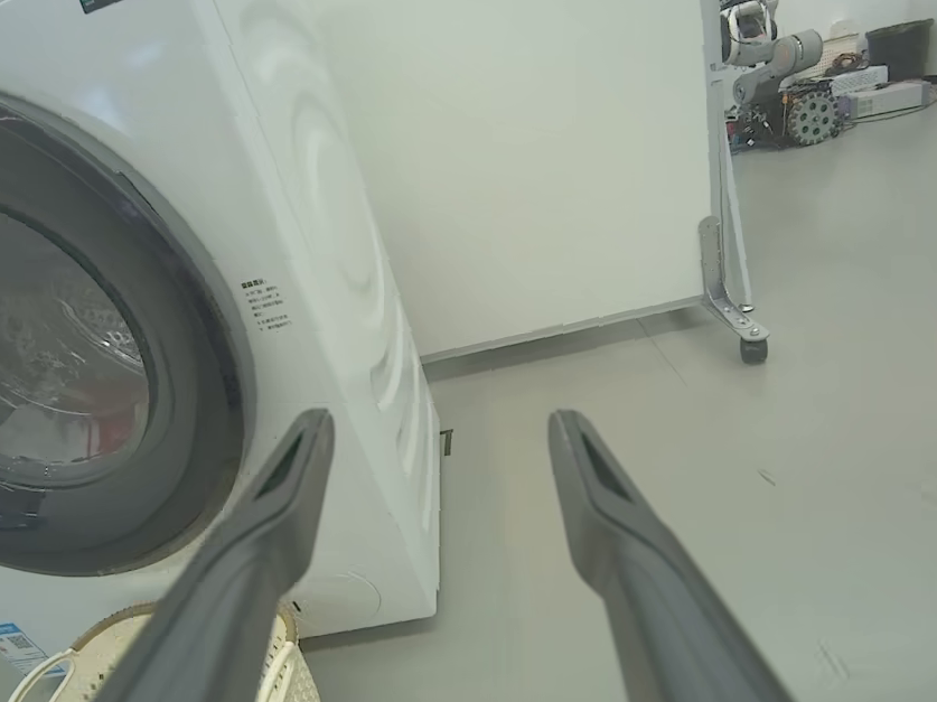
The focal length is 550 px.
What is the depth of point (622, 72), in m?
0.86
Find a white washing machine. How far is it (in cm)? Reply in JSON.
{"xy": [54, 271], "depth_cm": 48.6}
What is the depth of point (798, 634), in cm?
54.9
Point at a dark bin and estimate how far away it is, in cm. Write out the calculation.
Pixel: (899, 41)
Edges: (868, 56), (928, 48)
Apparent span = sqrt((928 - 868)**2 + (56 - 48)**2) = 61 px
Physical span ~ 23.4 cm
Depth = focal length * physical span / apparent span = 550 * 23.4 / 61 = 211.0 cm
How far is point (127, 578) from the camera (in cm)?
62.0
